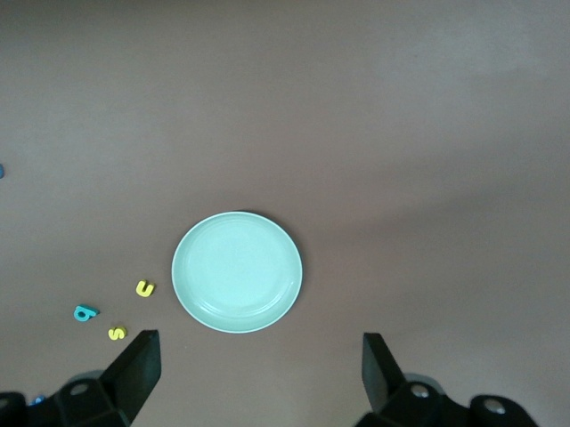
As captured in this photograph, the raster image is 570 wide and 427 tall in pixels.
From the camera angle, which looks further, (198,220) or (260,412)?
(260,412)

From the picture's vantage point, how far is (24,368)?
0.571 metres

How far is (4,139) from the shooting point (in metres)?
0.490

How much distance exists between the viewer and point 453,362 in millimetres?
607

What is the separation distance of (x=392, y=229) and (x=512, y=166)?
0.210m

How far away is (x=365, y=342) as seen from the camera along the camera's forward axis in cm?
14.0

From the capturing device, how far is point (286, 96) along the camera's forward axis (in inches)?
19.54

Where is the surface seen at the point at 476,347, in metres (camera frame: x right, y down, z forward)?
(0.334, 0.234, 0.602)

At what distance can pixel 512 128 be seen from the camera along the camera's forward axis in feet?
1.710

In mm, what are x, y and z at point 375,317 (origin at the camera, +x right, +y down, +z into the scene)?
(149, 173, 580)

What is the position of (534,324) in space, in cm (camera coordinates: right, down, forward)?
(43.4, 19.2, 59.7)

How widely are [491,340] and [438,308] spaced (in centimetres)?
12.1

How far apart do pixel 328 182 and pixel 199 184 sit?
195mm

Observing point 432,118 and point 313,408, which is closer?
point 432,118

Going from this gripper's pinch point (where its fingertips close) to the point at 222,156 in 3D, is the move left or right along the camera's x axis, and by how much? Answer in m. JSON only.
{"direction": "left", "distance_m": 0.085}

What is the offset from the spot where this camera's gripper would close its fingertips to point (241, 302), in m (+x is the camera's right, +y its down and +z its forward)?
(-0.063, 0.082, 0.396)

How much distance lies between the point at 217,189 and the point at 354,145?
0.216 meters

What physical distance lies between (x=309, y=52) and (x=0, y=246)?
0.550m

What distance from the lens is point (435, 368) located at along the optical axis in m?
0.608

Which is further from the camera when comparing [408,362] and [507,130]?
[408,362]

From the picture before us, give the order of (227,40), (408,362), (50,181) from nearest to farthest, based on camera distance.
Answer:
(227,40), (50,181), (408,362)

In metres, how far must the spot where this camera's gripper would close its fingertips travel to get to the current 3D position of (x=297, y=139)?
0.387

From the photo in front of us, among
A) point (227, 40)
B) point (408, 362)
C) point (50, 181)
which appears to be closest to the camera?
point (227, 40)

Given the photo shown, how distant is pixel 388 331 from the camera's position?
0.587m

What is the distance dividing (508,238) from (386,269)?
0.207 m

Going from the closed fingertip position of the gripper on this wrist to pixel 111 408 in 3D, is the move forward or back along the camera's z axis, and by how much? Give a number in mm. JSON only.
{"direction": "back", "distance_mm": 61}

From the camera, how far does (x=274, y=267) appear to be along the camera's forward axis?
1.804 ft
